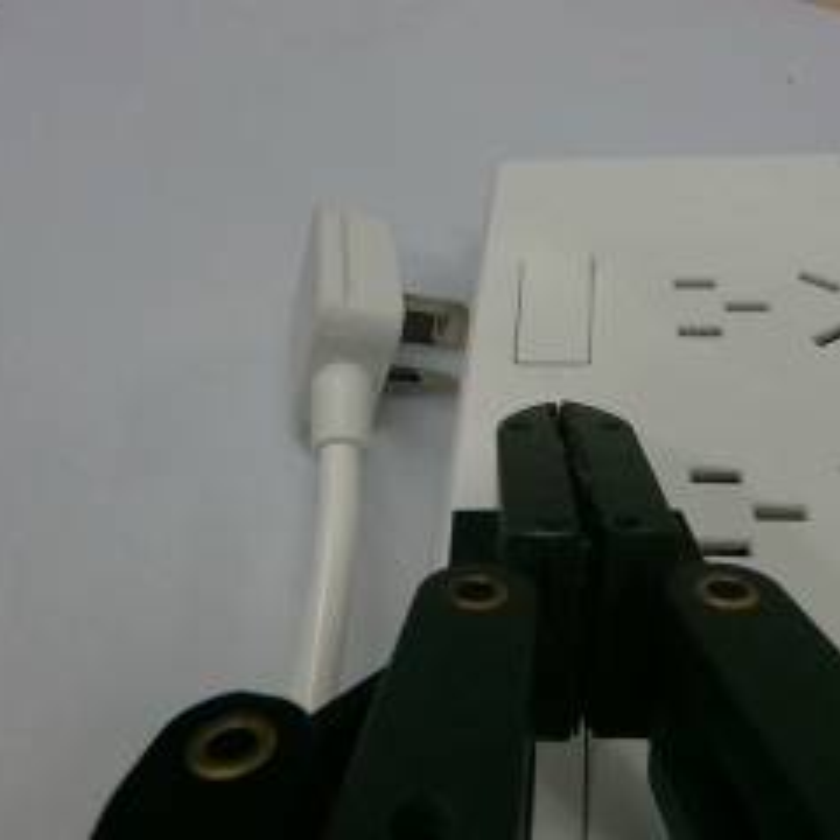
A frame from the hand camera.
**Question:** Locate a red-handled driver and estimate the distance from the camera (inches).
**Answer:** no red-handled driver in view

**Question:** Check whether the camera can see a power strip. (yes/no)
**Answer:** yes

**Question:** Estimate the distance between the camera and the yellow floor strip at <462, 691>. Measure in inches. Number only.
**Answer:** not in the image

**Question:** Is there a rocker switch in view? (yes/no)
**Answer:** yes

